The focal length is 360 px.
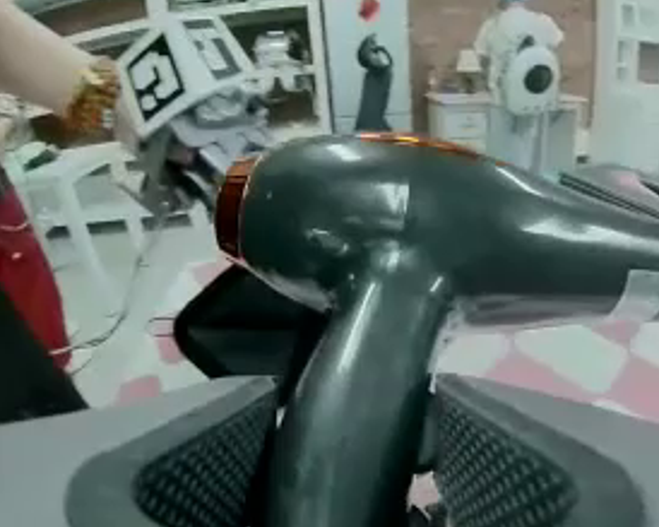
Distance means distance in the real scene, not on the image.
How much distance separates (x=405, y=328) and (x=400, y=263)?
19 millimetres

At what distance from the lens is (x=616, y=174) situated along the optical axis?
386mm

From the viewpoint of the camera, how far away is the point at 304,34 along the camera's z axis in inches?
80.77

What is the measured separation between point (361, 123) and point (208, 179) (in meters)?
1.641

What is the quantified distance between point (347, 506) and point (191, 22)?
0.293 meters

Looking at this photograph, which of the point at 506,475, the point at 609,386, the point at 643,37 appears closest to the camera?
the point at 506,475

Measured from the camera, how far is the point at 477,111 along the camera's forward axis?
94.65 inches

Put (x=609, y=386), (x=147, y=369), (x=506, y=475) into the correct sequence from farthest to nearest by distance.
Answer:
(x=147, y=369) → (x=609, y=386) → (x=506, y=475)

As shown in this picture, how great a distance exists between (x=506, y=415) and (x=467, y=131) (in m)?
2.779

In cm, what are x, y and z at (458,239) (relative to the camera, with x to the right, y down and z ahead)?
(3.9, -0.7, 10.7)

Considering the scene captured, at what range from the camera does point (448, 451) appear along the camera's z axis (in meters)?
0.103

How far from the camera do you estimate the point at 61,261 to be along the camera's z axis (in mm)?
2243

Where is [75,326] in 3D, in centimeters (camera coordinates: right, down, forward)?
(-134.1, 36.8, 176.1)

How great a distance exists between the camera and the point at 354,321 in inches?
4.19

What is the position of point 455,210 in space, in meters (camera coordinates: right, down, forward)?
(0.039, -0.016, 0.106)

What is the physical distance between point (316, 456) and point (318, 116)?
241.8 cm

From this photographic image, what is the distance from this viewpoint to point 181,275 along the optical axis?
485 mm

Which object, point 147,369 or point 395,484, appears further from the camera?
point 147,369

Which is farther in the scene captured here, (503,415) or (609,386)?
(609,386)

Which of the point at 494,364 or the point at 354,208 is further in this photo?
the point at 494,364

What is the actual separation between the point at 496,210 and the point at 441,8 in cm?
324.6

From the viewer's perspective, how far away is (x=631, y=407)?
0.230 meters

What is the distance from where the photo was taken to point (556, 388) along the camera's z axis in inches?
10.39
